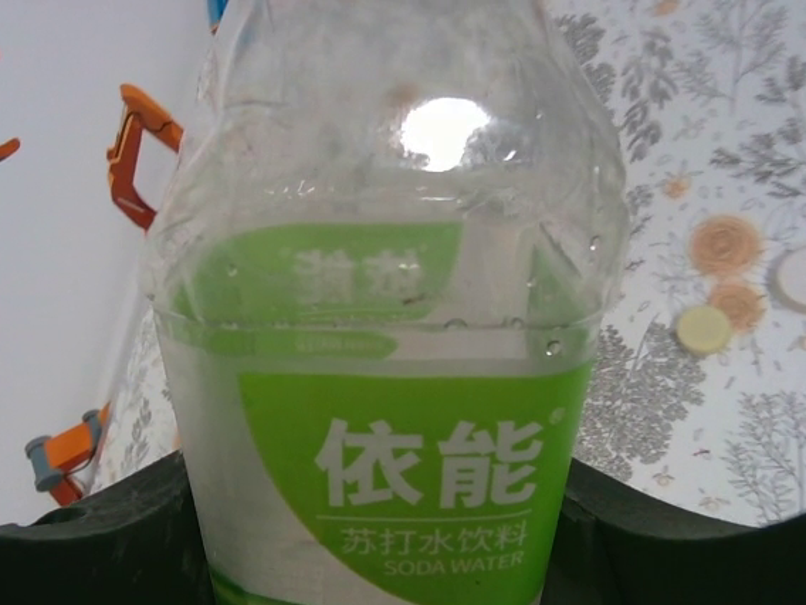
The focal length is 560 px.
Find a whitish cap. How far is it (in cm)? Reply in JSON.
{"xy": [805, 277], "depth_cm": 33.0}
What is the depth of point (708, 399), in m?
0.341
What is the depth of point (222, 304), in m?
0.061
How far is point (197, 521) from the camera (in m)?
0.082
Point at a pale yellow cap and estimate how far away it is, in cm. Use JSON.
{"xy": [703, 331], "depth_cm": 34.6}
